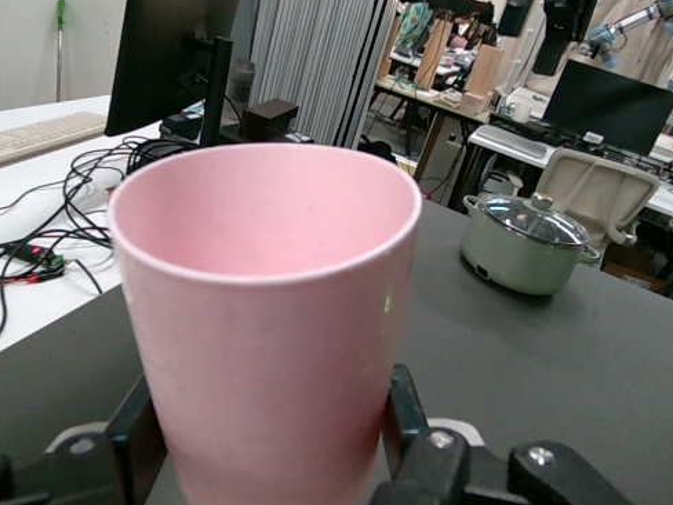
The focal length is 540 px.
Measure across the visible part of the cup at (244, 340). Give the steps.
Physical size ≈ 5.6 cm
Edge pixels: (137, 340), (397, 340)
Size in pixels = 397 - 137 = 260 px
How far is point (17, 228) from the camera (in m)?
0.902
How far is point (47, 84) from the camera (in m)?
2.619
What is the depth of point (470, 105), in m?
2.784
